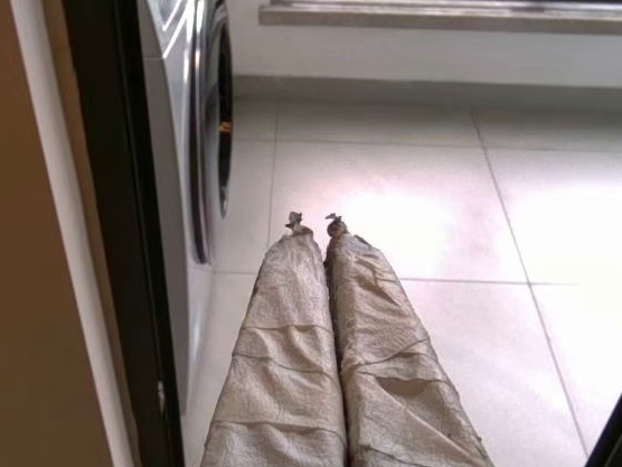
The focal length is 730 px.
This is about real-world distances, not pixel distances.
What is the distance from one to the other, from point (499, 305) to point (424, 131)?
704 mm

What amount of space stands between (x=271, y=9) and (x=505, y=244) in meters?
0.97

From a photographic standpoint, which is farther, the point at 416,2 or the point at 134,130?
the point at 416,2

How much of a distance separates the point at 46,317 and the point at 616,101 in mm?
2173

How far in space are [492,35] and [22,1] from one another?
196.0 centimetres

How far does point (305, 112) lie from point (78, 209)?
171.4cm

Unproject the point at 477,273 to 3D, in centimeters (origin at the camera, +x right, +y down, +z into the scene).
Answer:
(38.9, 9.9, 175.5)

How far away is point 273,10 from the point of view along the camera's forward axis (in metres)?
2.19

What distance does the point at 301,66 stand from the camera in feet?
7.55

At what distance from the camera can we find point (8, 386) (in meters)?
0.64

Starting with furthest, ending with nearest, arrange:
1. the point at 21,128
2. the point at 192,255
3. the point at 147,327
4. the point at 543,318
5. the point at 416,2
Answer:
the point at 416,2, the point at 543,318, the point at 192,255, the point at 147,327, the point at 21,128

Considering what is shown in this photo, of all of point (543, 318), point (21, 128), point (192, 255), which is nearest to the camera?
point (21, 128)

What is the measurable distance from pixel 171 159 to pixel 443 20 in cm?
144.4

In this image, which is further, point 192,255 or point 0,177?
point 192,255

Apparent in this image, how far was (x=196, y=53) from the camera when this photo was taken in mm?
1049

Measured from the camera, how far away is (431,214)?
1916 millimetres

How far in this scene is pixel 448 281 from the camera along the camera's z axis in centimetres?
173.1

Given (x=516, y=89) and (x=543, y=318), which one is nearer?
(x=543, y=318)

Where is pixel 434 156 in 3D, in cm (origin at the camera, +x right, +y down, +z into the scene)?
(34.5, -21.1, 211.7)

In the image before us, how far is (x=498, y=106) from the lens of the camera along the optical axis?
2.32 m

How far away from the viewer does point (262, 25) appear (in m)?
2.22

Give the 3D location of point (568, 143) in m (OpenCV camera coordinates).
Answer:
(0.734, -0.249, 2.180)

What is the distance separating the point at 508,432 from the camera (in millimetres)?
1406
